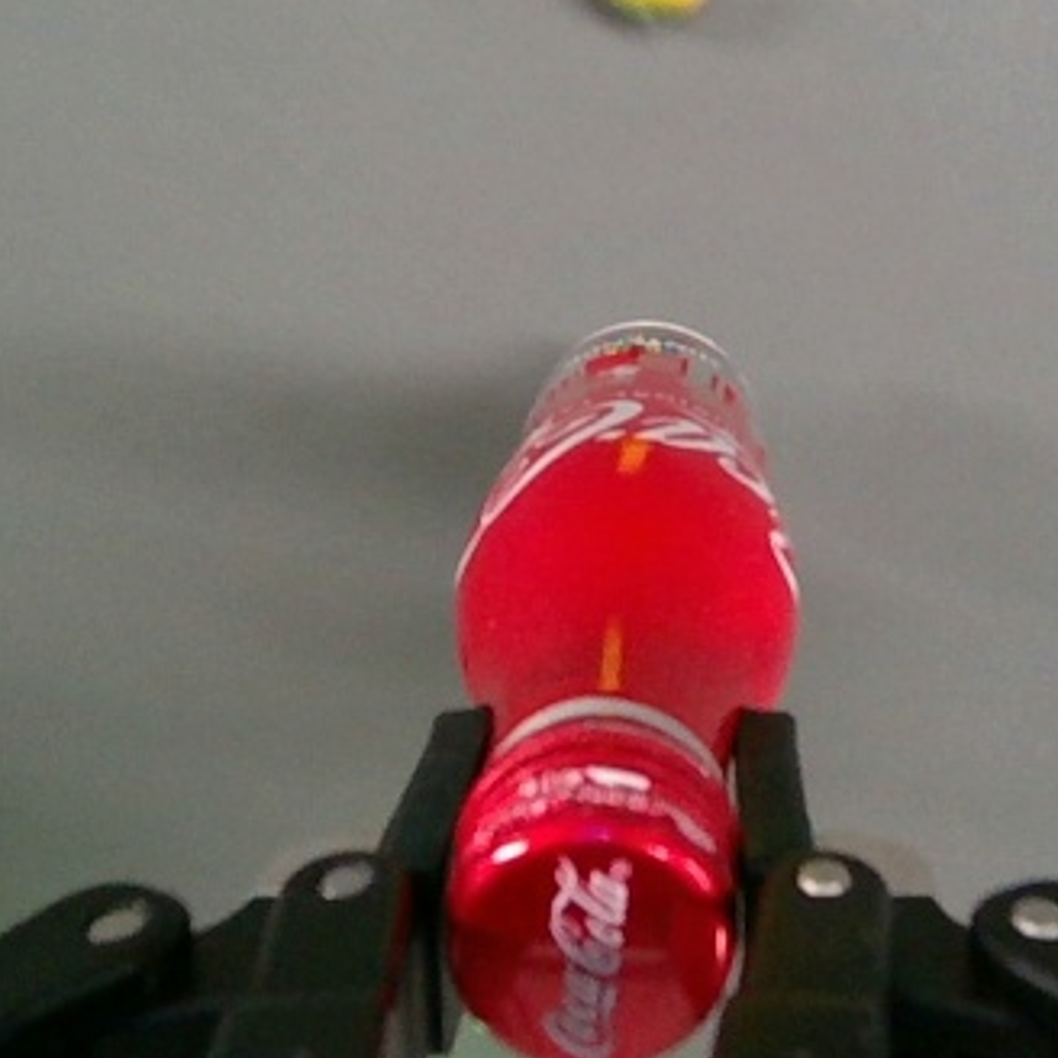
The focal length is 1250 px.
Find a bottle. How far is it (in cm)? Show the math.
Location: (630, 582)
Opposite edges: (473, 693), (776, 700)
Size in pixels = sqrt((776 - 473)**2 + (700 - 693)**2) = 303 px
Physical size ~ 3.8 cm
Depth = focal length * physical size / size in pixels = 1250 * 3.8 / 303 = 15.7 cm
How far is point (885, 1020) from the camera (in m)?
0.08
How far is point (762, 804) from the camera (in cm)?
12.4
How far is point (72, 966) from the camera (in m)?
0.10
